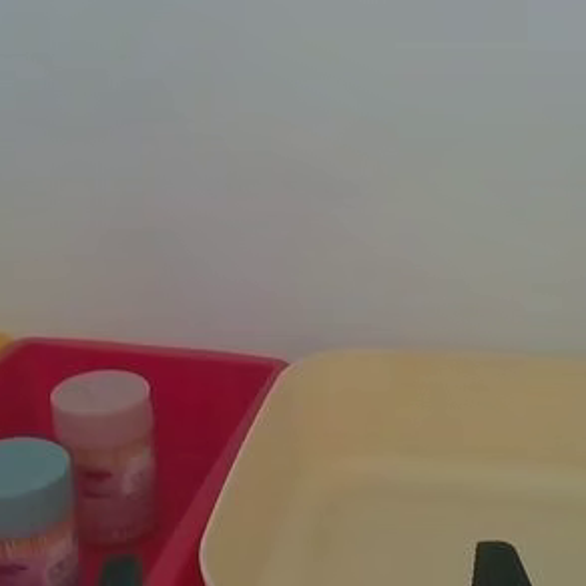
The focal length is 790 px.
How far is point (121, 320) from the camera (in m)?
0.527
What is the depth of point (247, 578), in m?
0.355
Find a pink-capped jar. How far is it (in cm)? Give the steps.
Pixel: (103, 418)
Edges: (97, 373), (120, 542)
Size in pixels = √((120 − 97)² + (542 − 373)²) = 171 px
Actual size ≈ 8.7 cm
Distance from the camera = focal length × actual size ÷ size in pixels = 790 × 8.7 ÷ 171 = 40.2 cm
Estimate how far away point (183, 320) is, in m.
0.518
